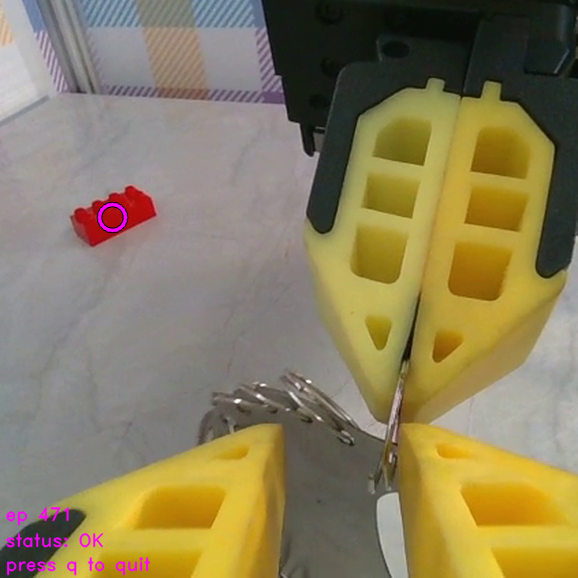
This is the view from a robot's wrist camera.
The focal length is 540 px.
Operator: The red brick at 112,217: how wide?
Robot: 0.036 m
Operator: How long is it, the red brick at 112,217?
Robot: 0.067 m
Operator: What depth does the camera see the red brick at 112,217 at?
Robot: 0.460 m
